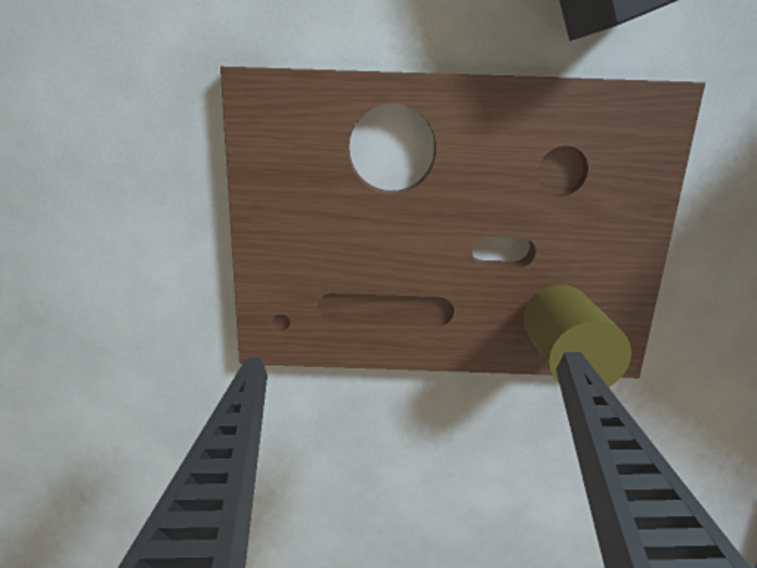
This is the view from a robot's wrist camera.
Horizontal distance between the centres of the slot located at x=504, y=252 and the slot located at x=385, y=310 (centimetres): 5.6cm
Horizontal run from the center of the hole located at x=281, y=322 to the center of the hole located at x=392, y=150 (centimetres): 8.8cm
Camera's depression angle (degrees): 71°
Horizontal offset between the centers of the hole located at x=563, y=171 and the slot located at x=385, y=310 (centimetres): 9.2cm
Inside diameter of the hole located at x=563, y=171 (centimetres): 2.0cm
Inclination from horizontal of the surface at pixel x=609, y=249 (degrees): 0°
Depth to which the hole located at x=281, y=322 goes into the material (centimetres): 0.3cm
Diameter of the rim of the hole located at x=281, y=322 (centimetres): 0.8cm
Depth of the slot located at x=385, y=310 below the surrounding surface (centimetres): 0.4cm
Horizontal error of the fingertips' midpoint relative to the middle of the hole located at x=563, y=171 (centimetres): 7.4cm
